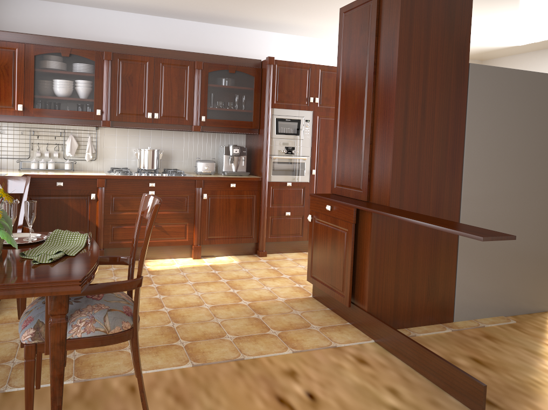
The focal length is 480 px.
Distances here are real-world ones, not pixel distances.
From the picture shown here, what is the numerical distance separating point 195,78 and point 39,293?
3612 millimetres

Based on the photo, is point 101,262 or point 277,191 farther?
point 277,191

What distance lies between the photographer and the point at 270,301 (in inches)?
141

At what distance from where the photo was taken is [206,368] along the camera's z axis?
99.1 inches

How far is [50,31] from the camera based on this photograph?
4.50 meters

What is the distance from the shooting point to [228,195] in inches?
189

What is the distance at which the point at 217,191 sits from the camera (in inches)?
187

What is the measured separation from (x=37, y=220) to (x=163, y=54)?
6.23ft

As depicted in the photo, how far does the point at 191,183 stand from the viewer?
4632mm

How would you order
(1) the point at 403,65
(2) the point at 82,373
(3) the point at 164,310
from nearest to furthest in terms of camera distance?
1. (2) the point at 82,373
2. (1) the point at 403,65
3. (3) the point at 164,310

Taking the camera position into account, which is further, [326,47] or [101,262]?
[326,47]

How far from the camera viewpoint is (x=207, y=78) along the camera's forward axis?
4663mm

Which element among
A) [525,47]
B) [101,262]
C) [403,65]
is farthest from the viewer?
[525,47]

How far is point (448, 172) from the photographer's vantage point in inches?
123

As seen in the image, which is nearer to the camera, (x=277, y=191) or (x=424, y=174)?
(x=424, y=174)

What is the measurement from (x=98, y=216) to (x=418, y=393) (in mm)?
3125

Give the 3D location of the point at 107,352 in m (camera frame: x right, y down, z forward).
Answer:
(-0.90, 0.79, 2.64)

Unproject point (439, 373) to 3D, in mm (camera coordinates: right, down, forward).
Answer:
(816, 825, 2416)

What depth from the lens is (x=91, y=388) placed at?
2.28m

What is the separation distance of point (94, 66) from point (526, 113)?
3610 mm

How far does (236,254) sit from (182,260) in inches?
22.4

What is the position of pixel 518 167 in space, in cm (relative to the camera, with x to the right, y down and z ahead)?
(173, -27, 336)

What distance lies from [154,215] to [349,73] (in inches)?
87.2
